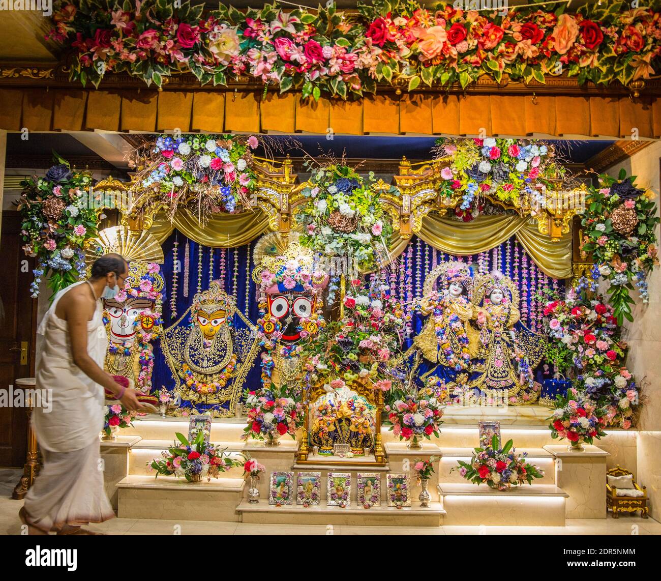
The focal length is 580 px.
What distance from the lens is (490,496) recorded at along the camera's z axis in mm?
5379

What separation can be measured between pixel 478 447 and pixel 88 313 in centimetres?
374

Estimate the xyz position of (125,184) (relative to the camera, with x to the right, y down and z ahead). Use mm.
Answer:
(-2259, -1162, 6434)

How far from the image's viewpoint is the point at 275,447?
578 cm

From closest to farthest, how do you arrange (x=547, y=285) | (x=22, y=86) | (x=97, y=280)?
(x=97, y=280), (x=22, y=86), (x=547, y=285)

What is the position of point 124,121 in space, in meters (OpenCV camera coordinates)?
(-1.60, -1.31, 4.54)

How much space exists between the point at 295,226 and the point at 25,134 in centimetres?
281

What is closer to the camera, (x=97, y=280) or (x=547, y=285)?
(x=97, y=280)

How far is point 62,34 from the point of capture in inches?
166

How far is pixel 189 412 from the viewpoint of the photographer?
6562 millimetres

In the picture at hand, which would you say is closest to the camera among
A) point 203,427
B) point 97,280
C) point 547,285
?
point 97,280

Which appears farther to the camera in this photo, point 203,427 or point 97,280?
point 203,427

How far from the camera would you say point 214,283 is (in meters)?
6.73

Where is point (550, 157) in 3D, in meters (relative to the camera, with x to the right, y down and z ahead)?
(2.37, -1.42, 6.27)

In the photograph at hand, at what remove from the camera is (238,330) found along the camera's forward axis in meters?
6.71

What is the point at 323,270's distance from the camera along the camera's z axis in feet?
20.6

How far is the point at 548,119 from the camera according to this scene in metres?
4.55

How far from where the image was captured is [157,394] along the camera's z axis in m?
6.63

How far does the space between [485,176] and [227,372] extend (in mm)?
3552

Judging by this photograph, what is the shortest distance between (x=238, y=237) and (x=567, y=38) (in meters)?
3.87

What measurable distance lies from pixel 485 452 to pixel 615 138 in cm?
296

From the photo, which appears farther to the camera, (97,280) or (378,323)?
(378,323)

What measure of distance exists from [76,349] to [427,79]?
3089 millimetres
